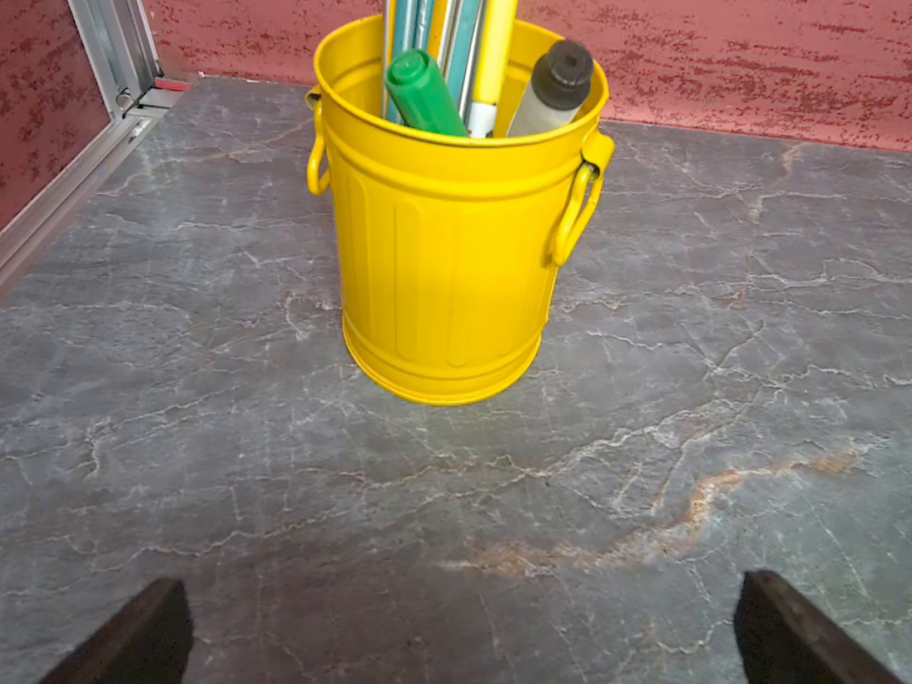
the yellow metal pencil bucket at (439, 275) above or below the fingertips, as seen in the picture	above
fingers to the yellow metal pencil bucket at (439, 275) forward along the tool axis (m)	0.105
